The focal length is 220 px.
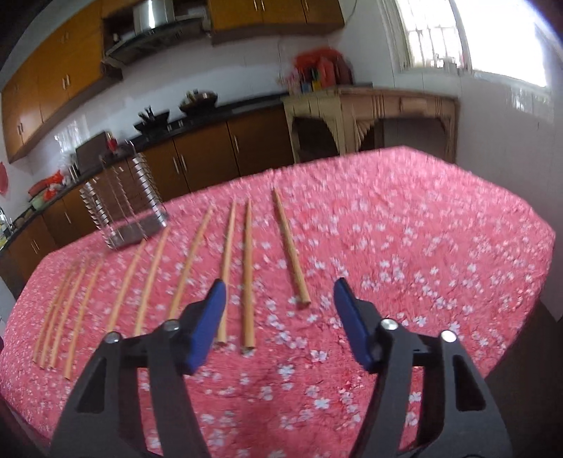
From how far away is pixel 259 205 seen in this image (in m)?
0.351

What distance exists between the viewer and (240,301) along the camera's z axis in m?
0.194

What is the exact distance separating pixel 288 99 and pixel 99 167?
1.471 meters

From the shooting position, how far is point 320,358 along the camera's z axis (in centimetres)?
13.7

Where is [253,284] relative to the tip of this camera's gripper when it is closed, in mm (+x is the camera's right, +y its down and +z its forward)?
(-28, 17, 80)

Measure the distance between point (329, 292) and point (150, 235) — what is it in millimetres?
305

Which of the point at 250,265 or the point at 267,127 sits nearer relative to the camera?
the point at 250,265

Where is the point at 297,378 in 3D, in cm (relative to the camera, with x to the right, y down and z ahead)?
(1.2, 10.5, 12.6)

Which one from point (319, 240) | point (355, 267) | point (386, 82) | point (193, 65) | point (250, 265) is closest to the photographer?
point (355, 267)

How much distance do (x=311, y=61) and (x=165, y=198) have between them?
1.646m

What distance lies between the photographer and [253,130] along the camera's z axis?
4.423 ft

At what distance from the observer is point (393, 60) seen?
1019 mm

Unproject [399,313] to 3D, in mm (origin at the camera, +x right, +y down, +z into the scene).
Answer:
(99, 70, 151)

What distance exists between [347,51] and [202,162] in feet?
5.316

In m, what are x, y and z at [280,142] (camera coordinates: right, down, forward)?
(-0.004, -0.615, 1.447)

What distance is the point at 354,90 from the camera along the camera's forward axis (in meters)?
0.615

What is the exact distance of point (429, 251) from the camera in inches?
7.74

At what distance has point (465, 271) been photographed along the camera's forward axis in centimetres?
16.3

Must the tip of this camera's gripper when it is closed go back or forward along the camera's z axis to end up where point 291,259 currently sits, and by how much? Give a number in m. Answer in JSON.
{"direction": "forward", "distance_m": 0.097}

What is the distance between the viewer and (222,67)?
147.4 cm

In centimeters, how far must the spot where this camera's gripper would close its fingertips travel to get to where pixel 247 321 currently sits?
6.3

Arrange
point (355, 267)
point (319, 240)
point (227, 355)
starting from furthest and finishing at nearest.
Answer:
point (319, 240)
point (355, 267)
point (227, 355)

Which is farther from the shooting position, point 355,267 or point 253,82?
point 253,82

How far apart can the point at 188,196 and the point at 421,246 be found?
448 millimetres

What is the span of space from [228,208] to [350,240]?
0.217 m

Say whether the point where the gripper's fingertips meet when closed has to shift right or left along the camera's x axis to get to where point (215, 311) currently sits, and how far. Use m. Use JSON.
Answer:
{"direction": "left", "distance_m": 0.033}

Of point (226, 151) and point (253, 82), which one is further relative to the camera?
point (253, 82)
